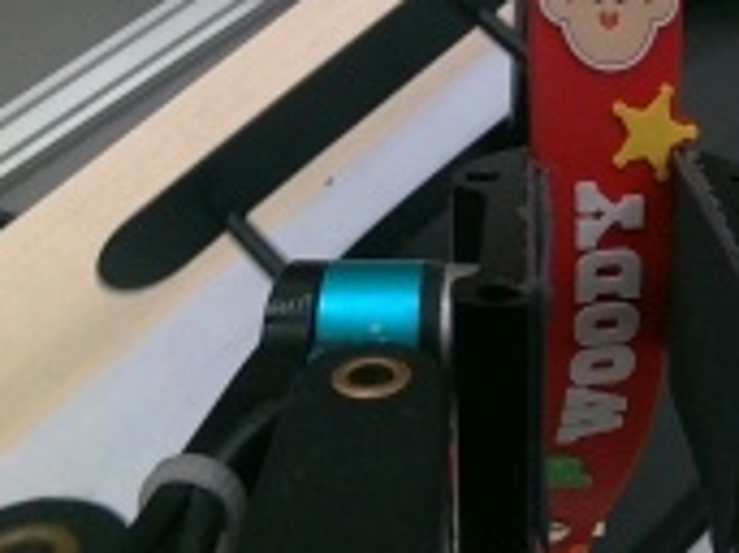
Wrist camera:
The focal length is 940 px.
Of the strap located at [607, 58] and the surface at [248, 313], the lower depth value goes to the strap located at [607, 58].
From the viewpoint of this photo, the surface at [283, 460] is 6.4 cm away.
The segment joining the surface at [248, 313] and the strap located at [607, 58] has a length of 28.1 cm.
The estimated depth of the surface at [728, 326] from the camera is 8.3 cm.
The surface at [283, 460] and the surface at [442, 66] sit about 35.4 cm from each other.
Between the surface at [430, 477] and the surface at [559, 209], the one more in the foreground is the surface at [430, 477].
